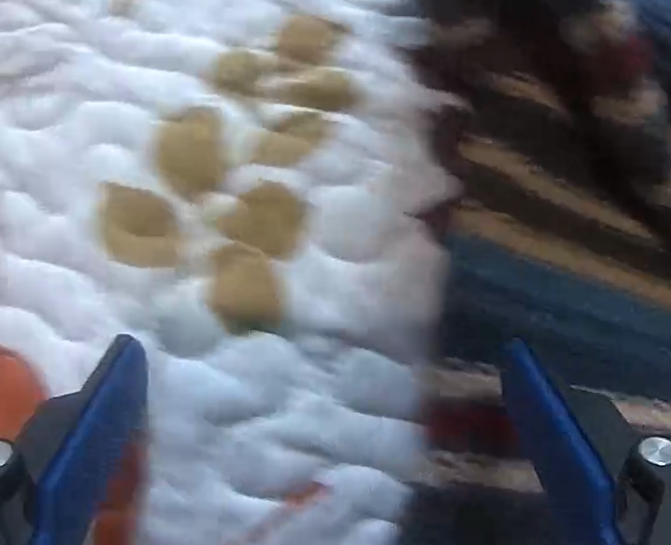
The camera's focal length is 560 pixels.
### What is the depth value of the striped knit sweater seen at (642, 300)?
A. 4.4 cm B. 8.0 cm C. 14.4 cm
C

### the depth at the spot at (84, 475)?
A. 4.0 cm B. 1.9 cm C. 0.9 cm D. 8.6 cm
D

### I want to know how far the spot at (341, 536) is from the camera.
A. 7.3 cm B. 4.1 cm C. 23.5 cm D. 13.1 cm
D

### Say the depth of the spot at (578, 7).
A. 20.3 cm B. 10.6 cm
B

